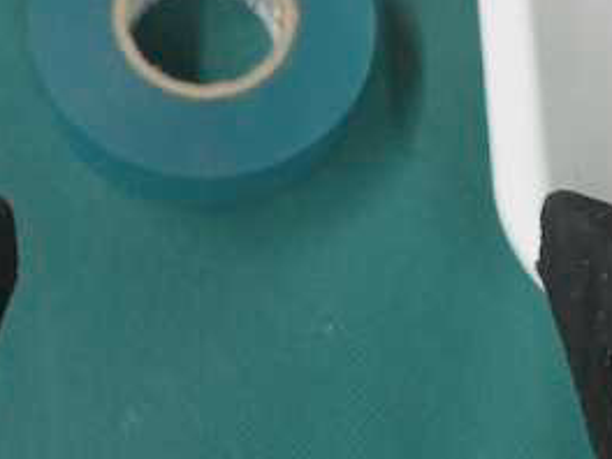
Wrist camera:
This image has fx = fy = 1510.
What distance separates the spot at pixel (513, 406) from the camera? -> The spot at pixel (513, 406) has a depth from the camera of 11.7 inches.
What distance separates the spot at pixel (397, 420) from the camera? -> The spot at pixel (397, 420) has a depth from the camera of 11.6 inches.
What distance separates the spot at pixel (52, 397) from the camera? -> The spot at pixel (52, 397) has a depth from the camera of 11.5 inches.
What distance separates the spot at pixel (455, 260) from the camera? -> The spot at pixel (455, 260) has a depth from the camera of 12.1 inches.
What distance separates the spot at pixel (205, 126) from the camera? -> The spot at pixel (205, 126) has a depth from the camera of 11.6 inches.
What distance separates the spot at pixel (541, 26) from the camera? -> The spot at pixel (541, 26) has a depth from the camera of 11.2 inches.
